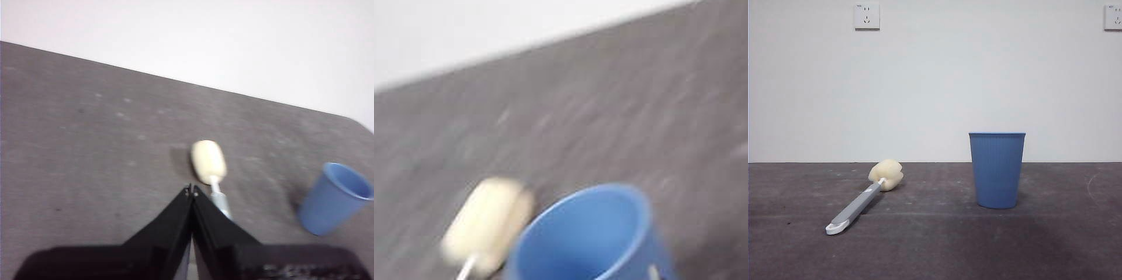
Is distance camera to the surface at <682, 159> smaller than 27 cm? Answer: No
Estimate depth: the brush at <470, 250>. Use a full sentence. Answer: Measured from the camera, the brush at <470, 250> is 51.6 cm away.
Need depth of the cup at <580, 250> from the camera. Use a full sentence. Answer: The cup at <580, 250> appears at a camera distance of 38.0 cm.
Which one is farther, camera-wise: the surface at <625, 157> or the surface at <453, 127>? Use a full sentence. Answer: For the surface at <625, 157> versus the surface at <453, 127>, the deeper object is the surface at <453, 127>.
Could you work out the distance between the surface at <590, 264> and the brush at <470, 250>? Use a full sentence. Answer: The direct distance between the surface at <590, 264> and the brush at <470, 250> works out to 15.9 cm.
How far off is the surface at <728, 230> from whoever took this picture? Use a full sentence. Answer: Relative to the camera, the surface at <728, 230> sits at a depth of 43.1 cm.
what is distance of the surface at <590, 264> to the camera
Use a full sentence. Answer: The photo places the surface at <590, 264> at a depth of 38.5 cm.
Is the surface at <698, 181> in excess of 30 cm from the lens? Answer: Yes
